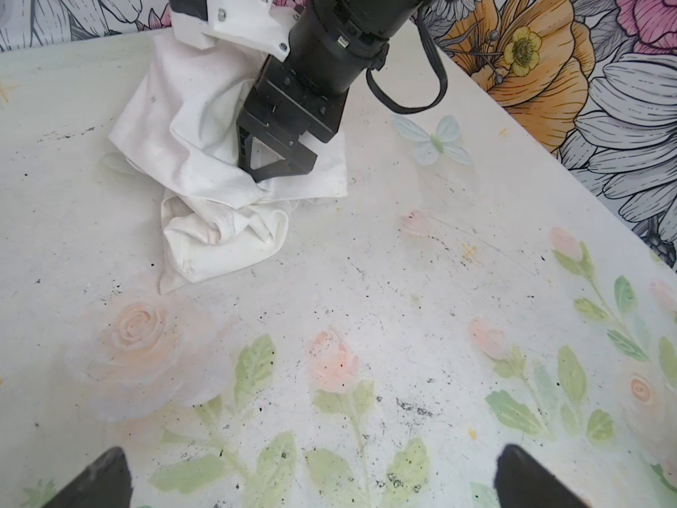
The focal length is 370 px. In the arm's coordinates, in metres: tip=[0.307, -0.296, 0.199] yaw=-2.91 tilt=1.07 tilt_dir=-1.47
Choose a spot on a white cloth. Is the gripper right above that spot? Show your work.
White cloth: at (176, 126)
Spot straight below the gripper: (249, 505)
Error right in the picture ≈ -0.085 m
Error up in the picture ≈ 0.230 m
Picture right, in the arm's axes = (cos(yaw), sin(yaw)) = (cos(-2.91), sin(-2.91)) = (-0.973, -0.230)
Picture up, in the arm's axes = (-sin(yaw), cos(yaw)) = (0.230, -0.973)
Move = error right × picture right + error up × picture up = -0.085 × (-0.973, -0.230) + 0.230 × (0.230, -0.973) = (0.136, -0.204) m
Goal = tip + move = (0.307, -0.296) + (0.136, -0.204) = (0.443, -0.500) m
Distance to move = √(0.136² + (-0.204)²) = 0.245 m
Lined up (within 0.02 m)? 0.245 ≥ 0.02, so no
